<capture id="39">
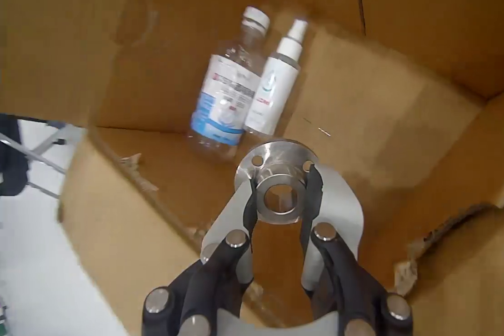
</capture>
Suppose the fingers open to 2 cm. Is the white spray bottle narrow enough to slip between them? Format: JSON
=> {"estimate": false}
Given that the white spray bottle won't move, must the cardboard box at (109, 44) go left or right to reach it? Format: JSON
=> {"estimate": "right"}
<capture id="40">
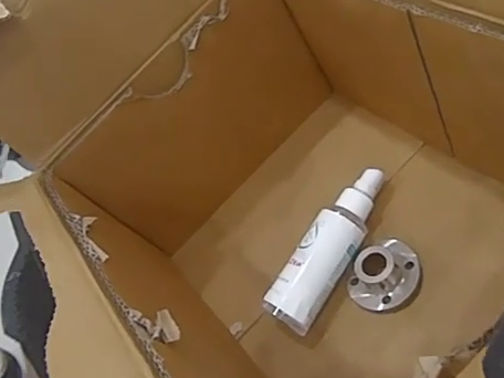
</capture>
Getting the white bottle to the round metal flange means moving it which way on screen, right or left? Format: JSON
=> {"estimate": "right"}
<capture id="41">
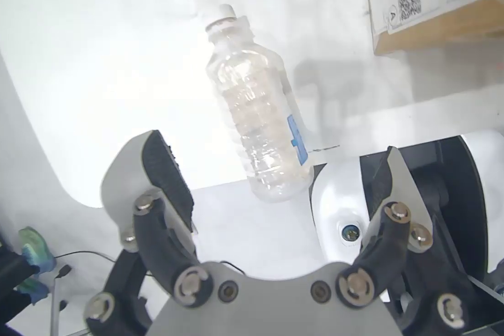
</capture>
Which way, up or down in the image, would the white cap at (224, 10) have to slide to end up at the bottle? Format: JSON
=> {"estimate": "down"}
